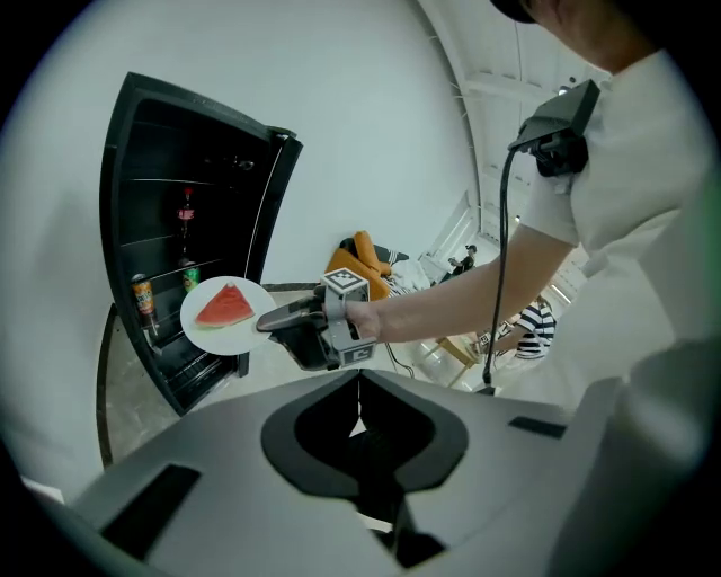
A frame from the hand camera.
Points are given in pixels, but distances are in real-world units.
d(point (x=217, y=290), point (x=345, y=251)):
51 in
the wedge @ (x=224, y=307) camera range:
9 in
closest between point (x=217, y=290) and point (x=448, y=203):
point (x=217, y=290)
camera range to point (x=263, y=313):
10 in
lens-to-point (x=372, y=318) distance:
10 in
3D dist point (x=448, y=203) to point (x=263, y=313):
113 in
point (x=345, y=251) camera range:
58 in
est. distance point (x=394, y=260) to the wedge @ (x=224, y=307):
82 in
